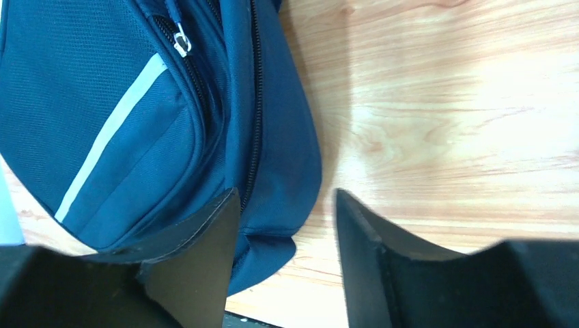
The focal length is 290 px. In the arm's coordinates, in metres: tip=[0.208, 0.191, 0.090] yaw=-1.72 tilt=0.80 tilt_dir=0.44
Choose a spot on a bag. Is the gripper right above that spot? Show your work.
Bag: at (156, 115)
Where the gripper would land: (326, 168)
Offset right in the picture ≈ -0.067 m
Offset up in the picture ≈ 0.042 m
Picture right, in the arm's axes = (cos(yaw), sin(yaw)) = (cos(-1.72), sin(-1.72)) = (-0.149, -0.989)
Picture up, in the arm's axes = (-sin(yaw), cos(yaw)) = (0.989, -0.149)
Move = offset right × picture right + offset up × picture up = -0.067 × (-0.149, -0.989) + 0.042 × (0.989, -0.149) = (0.052, 0.060) m
Goal = tip + move = (0.208, 0.191) + (0.052, 0.060) = (0.260, 0.251) m
Length of the move = √(0.052² + 0.060²) = 0.079 m
Lined up (within 0.02 m)? 0.079 ≥ 0.02, so no
